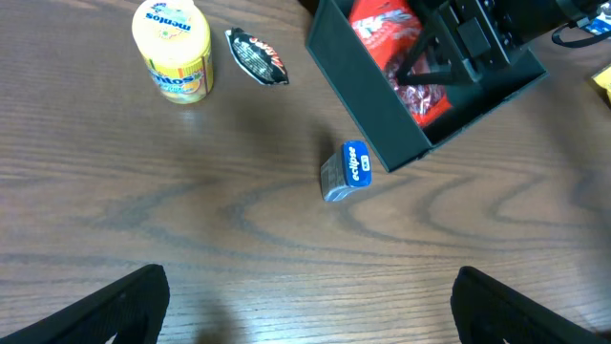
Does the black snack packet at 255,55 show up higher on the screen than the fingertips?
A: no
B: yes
B: yes
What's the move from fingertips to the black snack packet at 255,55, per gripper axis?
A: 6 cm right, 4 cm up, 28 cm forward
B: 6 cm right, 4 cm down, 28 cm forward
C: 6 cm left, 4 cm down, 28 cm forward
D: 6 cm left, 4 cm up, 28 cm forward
D: 6 cm left, 4 cm up, 28 cm forward
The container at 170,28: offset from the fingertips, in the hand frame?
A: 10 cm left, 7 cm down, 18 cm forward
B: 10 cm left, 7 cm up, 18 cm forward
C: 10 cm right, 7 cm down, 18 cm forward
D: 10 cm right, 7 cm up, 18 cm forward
B: 10 cm left, 7 cm up, 18 cm forward
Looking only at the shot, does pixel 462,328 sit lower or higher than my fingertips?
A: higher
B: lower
B: lower
